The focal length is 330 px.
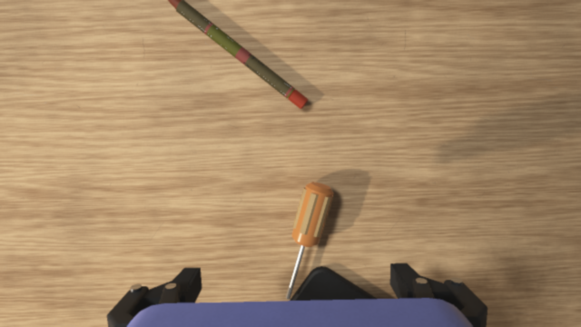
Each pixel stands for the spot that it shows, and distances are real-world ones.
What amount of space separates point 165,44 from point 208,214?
0.13m

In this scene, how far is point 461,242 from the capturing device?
26.0 centimetres

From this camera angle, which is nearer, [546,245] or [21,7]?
[21,7]

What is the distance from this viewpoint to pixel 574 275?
265 millimetres

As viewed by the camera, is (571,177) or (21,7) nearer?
(21,7)

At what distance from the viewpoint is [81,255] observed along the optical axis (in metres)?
0.26

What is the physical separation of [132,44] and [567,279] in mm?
377

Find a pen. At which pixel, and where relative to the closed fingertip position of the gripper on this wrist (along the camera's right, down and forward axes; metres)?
(239, 53), offset (-0.038, -0.131, 0.060)

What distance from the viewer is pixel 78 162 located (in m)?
0.25

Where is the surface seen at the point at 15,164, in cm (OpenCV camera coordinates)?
(-20.6, 0.1, 25.0)

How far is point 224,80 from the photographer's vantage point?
239 mm

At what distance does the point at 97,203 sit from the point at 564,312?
0.38 m

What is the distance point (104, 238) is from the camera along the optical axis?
260 mm

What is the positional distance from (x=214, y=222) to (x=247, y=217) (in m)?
0.03

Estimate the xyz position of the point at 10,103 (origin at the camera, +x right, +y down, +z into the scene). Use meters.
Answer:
(-0.203, -0.044, 0.242)

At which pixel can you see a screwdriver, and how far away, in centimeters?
[310,221], 23.4 centimeters

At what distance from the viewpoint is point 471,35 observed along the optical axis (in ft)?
0.77

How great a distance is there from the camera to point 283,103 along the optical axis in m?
0.24
